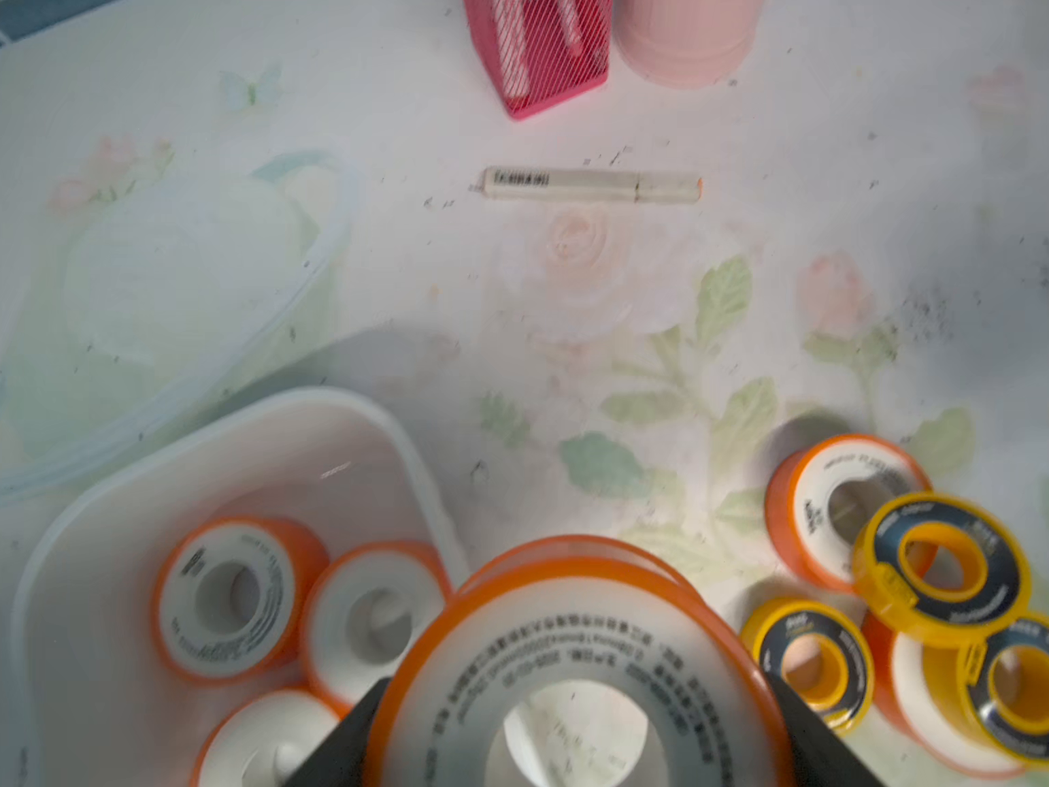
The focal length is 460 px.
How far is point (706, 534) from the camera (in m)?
0.236
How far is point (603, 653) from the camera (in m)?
0.068
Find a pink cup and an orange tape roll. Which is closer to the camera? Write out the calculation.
Pink cup: at (687, 27), depth ≈ 25.5 cm
Orange tape roll: at (233, 583), depth ≈ 22.4 cm
Compare the depths: 22.4 < 25.5
Answer: orange tape roll
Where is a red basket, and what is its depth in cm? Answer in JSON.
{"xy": [537, 24], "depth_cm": 24.8}
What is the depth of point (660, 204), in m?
0.274
